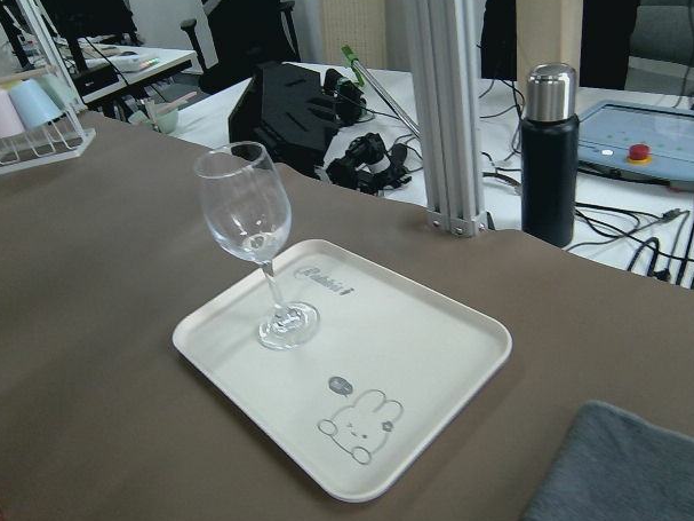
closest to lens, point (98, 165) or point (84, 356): point (84, 356)
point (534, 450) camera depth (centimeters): 40.1
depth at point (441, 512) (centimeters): 37.7
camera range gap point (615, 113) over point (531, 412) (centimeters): 54.4
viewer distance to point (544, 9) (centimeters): 100.5
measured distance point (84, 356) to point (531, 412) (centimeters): 47.4
